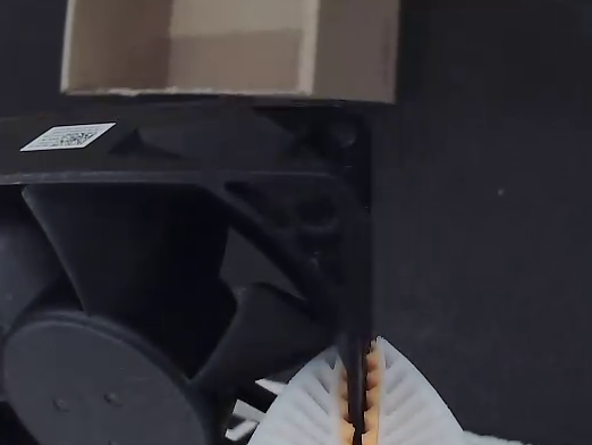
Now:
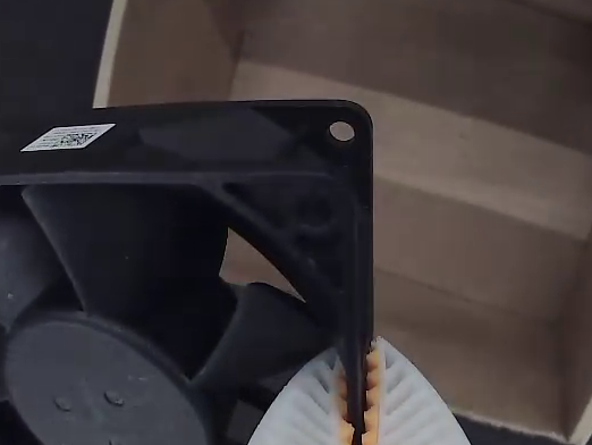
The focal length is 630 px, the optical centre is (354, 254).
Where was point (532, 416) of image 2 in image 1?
[291, 94]
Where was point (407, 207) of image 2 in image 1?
[277, 44]
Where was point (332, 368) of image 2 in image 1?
moved
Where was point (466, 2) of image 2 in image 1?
out of view
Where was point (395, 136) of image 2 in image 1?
[265, 4]
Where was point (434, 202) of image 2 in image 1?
[292, 36]
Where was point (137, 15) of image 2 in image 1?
out of view
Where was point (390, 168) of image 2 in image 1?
[265, 23]
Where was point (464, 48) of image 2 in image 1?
out of view
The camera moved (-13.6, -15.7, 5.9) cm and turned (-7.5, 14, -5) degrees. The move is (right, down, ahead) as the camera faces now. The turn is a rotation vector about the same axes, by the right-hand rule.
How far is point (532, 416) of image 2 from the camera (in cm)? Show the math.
In image 1: (291, 94)
Lens distortion: too large to triangulate
Depth ≈ 18.0 cm
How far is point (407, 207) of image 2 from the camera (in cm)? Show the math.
In image 1: (277, 44)
Lens distortion: too large to triangulate
Depth ≈ 25.4 cm
